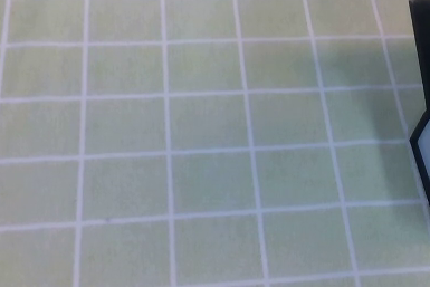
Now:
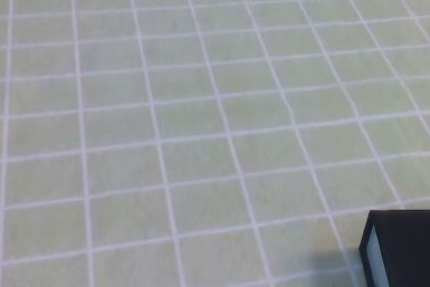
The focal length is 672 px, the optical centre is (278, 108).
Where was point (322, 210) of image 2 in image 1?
[389, 81]
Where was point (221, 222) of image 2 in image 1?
[291, 82]
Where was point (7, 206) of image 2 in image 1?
[90, 42]
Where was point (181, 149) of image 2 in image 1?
[257, 2]
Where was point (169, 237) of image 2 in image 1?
[240, 91]
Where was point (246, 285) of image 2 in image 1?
[309, 145]
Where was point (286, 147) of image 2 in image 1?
[361, 13]
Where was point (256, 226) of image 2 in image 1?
[324, 90]
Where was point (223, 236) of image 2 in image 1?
[292, 96]
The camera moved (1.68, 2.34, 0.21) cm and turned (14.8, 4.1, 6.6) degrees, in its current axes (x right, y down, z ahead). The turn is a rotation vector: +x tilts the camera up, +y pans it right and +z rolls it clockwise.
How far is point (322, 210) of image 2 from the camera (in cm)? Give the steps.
Match in image 1: (389, 81)
Lens distortion: small
Without the rotation = (389, 81) rotated by (-14.8, -4.1, -6.6) degrees = (348, 246)
Parallax in y = 246 - 210 = 36 px
Pixels from centre = 246 - 108 = 138 px
Depth = (focal length · move down - pixels from centre · move ahead) / parallax = (672 · 2.34 - 138 · 0.21) / 36 = (1572.48 - 28.98) / 36 = 1543.5 / 36 = 42.9 cm
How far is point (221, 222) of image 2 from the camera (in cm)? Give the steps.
Match in image 1: (291, 82)
Lens distortion: small
Without the rotation = (291, 82) rotated by (-14.8, -4.1, -6.6) degrees = (250, 259)
Parallax in y = 259 - 222 = 37 px
Pixels from centre = 259 - 108 = 151 px
Depth = (focal length · move down - pixels from centre · move ahead) / parallax = (672 · 2.34 - 151 · 0.21) / 37 = (1572.48 - 31.71) / 37 = 1540.77 / 37 = 41.6 cm
